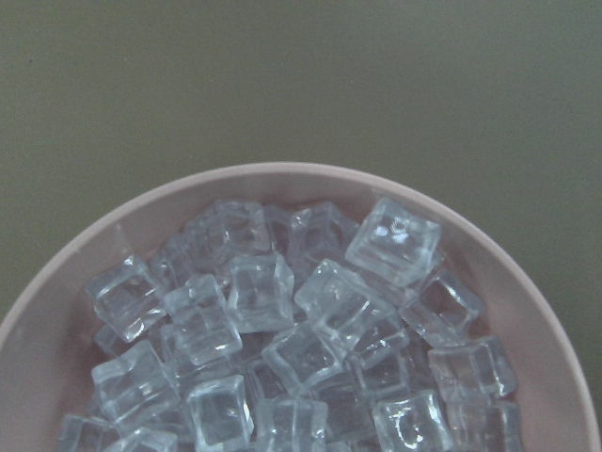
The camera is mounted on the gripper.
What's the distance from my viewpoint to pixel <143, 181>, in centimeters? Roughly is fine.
Somewhere near 23 cm.
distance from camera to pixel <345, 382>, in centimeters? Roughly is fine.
Close to 17 cm.
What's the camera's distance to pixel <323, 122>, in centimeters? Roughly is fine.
Approximately 24 cm.
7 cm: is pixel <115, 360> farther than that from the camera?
Yes.
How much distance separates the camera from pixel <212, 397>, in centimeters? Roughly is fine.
Maybe 17 cm.
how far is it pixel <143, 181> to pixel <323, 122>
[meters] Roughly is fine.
Estimated: 0.10 m.
